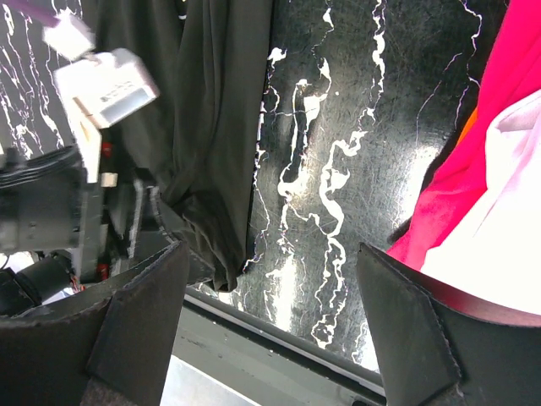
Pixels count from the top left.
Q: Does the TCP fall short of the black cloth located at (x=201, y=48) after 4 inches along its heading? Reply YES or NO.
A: YES
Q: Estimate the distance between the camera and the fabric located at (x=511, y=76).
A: 6.5 inches
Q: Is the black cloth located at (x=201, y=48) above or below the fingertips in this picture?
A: above
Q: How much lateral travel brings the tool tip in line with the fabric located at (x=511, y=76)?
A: 4.8 inches to the right
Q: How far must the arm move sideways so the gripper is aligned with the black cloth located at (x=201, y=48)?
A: 2.2 inches to the left
